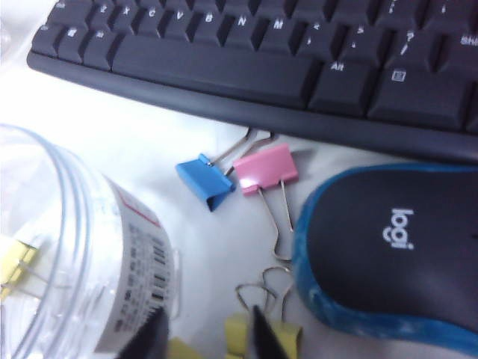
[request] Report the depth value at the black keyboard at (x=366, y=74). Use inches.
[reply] 5.4 in
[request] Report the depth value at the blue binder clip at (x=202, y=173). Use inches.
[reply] 6.1 in
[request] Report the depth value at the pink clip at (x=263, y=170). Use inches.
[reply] 5.8 in
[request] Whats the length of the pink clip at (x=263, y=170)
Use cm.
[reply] 2.5 cm
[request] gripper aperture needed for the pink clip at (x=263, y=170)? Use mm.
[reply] 16 mm
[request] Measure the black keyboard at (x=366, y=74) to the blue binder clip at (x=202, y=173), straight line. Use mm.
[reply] 81 mm
